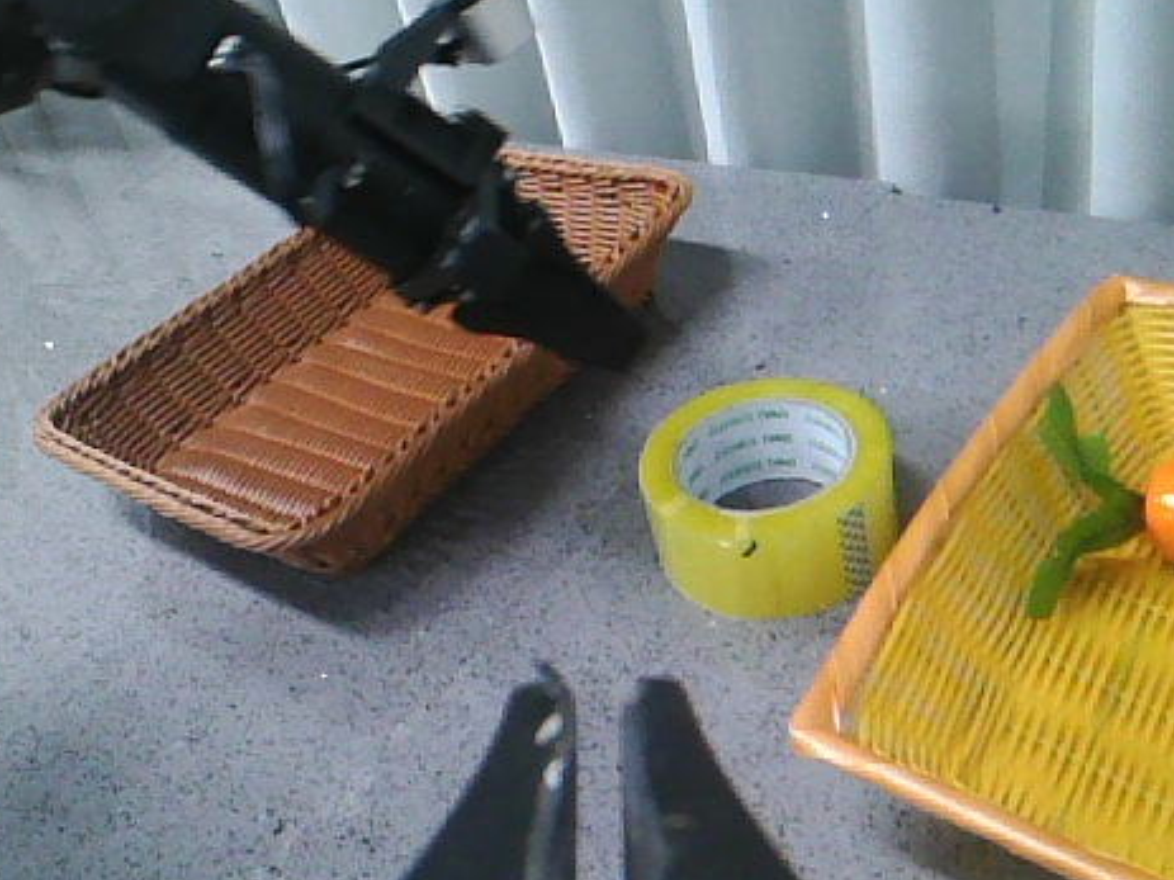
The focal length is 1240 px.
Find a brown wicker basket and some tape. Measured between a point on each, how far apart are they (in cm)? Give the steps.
Brown wicker basket: pixel (297, 409), depth ≈ 72.6 cm
Tape: pixel (741, 445), depth ≈ 59.5 cm
Offset in the image plane ≈ 24.4 cm
Depth offset = 72.6 - 59.5 = 13.1 cm
Straight-line distance = sqrt(offset in the image plane^2 + depth offset^2) = sqrt(24.4^2 + 13.1^2) = 27.7 cm
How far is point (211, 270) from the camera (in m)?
0.927
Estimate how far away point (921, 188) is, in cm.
80.8
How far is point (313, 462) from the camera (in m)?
0.681
